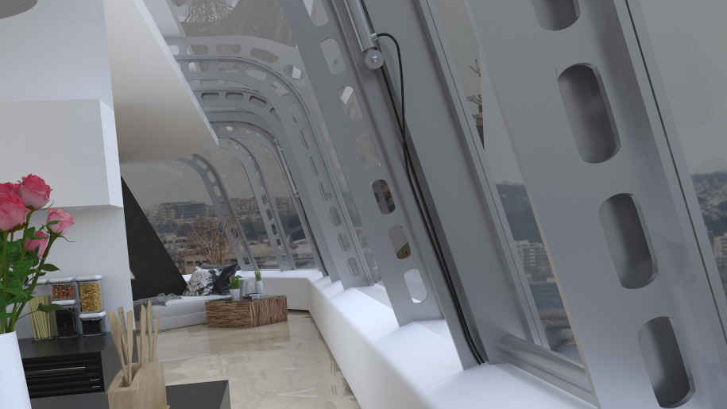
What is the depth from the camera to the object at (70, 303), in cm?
369.7
